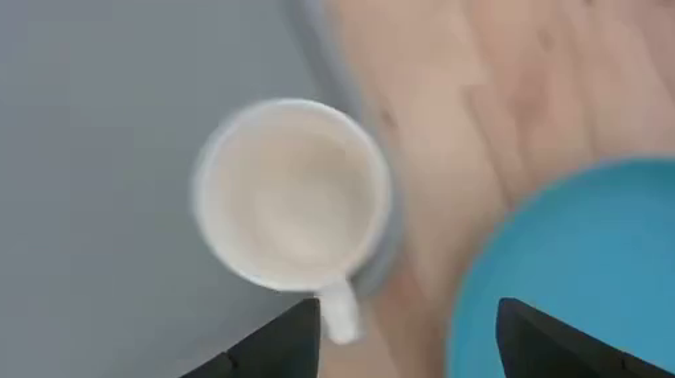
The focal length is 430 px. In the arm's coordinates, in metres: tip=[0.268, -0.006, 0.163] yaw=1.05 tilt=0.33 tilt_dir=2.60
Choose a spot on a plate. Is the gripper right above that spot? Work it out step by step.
Plate: pixel (641, 251)
Going straight down, the gripper lands at: (381, 260)
Gap right in the picture ≈ 0.183 m
Gap up in the picture ≈ 0.007 m
Picture right, in the arm's axes = (cos(yaw), sin(yaw)) = (cos(1.05), sin(1.05)) = (0.498, 0.867)
Picture up, in the arm's axes = (-sin(yaw), cos(yaw)) = (-0.867, 0.498)
Move = gap right × picture right + gap up × picture up = 0.183 × (0.498, 0.867) + 0.007 × (-0.867, 0.498) = (0.085, 0.162) m
New position = tip + move = (0.268, -0.006) + (0.085, 0.162) = (0.353, 0.156) m
Length of the move = √(0.085² + 0.162²) = 0.183 m
Lined up (within 0.02 m)? 0.183 ≥ 0.02, so no
